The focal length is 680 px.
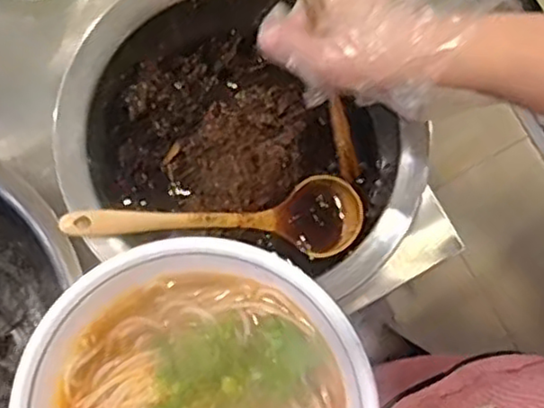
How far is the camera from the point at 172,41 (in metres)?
0.60

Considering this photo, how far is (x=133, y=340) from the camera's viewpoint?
397mm

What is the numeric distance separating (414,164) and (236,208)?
0.15 m

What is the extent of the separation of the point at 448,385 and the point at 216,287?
194 mm

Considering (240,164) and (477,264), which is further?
(477,264)

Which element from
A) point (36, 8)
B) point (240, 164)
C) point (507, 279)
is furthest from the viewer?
point (507, 279)

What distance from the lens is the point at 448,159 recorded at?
4.635ft

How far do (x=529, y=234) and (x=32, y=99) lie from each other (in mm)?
1080

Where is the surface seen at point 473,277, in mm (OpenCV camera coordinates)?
(430, 157, 1429)

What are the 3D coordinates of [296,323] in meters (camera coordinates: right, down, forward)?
(0.014, 0.070, 0.391)

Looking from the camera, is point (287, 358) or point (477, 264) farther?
point (477, 264)

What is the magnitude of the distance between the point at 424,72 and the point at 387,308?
3.387 feet

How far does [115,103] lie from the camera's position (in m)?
0.60

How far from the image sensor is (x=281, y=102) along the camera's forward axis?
0.61 metres

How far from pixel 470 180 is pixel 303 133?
2.903 feet

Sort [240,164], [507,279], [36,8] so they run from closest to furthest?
[240,164], [36,8], [507,279]

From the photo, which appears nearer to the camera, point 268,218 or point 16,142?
point 268,218

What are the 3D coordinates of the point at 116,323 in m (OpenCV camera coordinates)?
(-0.092, 0.071, 0.399)

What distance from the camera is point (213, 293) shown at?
0.40 m

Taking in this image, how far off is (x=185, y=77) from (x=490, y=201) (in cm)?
97.1

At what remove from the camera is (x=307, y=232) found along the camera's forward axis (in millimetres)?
611

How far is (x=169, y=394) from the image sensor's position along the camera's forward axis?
1.227 feet

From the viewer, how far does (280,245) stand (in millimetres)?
603
